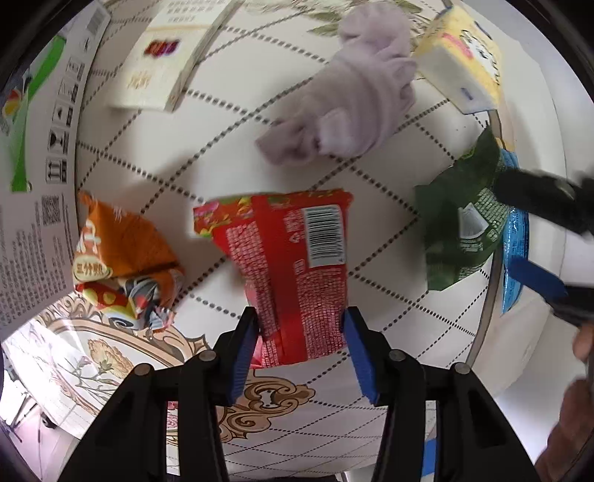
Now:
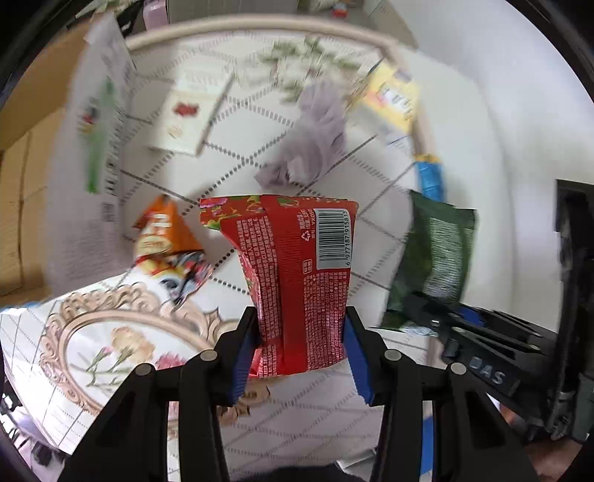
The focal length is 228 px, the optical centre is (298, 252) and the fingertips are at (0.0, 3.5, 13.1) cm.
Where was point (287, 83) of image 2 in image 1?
[320, 11]
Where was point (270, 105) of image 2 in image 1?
[292, 36]
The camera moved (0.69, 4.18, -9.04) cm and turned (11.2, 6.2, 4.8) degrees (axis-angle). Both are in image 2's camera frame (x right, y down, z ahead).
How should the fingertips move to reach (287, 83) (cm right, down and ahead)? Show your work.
Match in image 1: (320, 11)
Lens distortion: too large to triangulate
Estimated depth ≈ 21.4 cm
Right of the camera ≈ -1.4 cm
Down from the camera ≈ -20.0 cm
Offset = (right, down, depth) − fingertips = (-1.4, -20.0, 21.4) − (0.0, 3.5, 13.1) = (-1.4, -23.5, 8.3) cm
If I closed now, would that point be between the fingertips? no
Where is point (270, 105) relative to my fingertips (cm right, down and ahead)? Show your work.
Match in image 1: (292, 36)
Lens distortion: too large to triangulate
Estimated depth ≈ 21.1 cm
Right of the camera ≈ -3.2 cm
Down from the camera ≈ -16.2 cm
Offset = (right, down, depth) − fingertips = (-3.2, -16.2, 21.1) − (0.0, 3.5, 13.1) = (-3.2, -19.7, 8.0) cm
If I closed now, would that point be between the fingertips? no
